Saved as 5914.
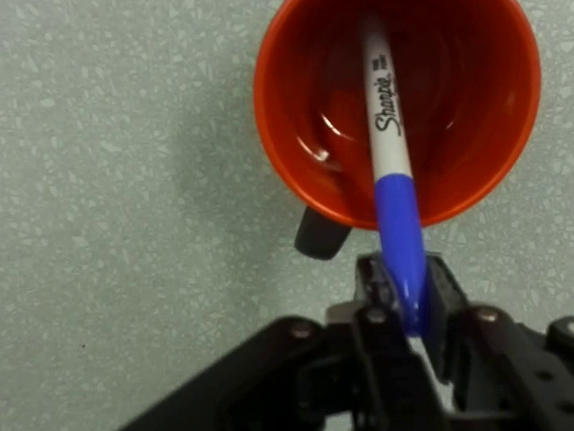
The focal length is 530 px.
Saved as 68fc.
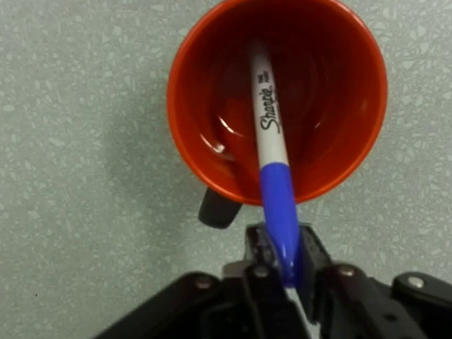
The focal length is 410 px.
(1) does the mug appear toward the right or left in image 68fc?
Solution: right
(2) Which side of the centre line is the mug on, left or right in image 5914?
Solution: right
